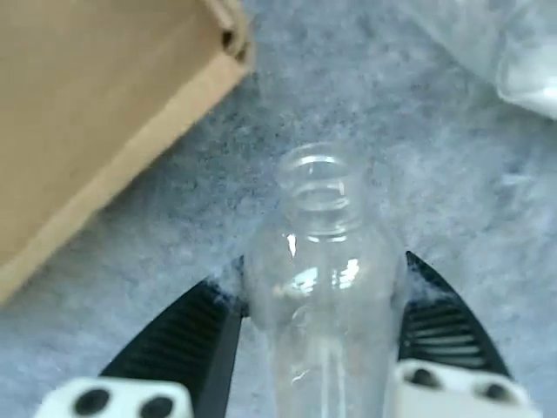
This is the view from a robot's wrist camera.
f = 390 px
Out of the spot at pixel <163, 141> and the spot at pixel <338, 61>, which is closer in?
spot at pixel <163, 141>
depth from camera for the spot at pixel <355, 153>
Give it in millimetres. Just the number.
122
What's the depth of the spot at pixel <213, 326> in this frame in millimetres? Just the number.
99
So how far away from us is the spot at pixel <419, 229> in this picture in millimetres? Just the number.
138
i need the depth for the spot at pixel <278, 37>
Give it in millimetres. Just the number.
104
